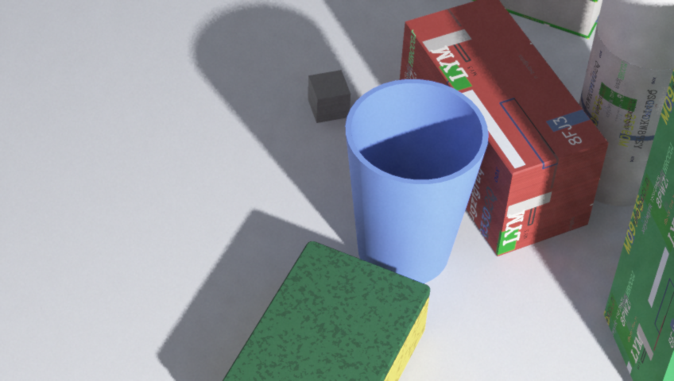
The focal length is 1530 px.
1. Between the box at pixel <522, 121> and the cube at pixel <328, 96>, what's the distance?
1: 11in
2: 3in
3: 1in
4: 5in
4: 5in
2. Estimate how far from the lens the box at pixel <522, 121> is.
1: 20in
2: 34in
2: 34in
3. Give me the range from the camera to the cube at pixel <328, 96>.
1: 17in
2: 80in
3: 37in
3: 37in
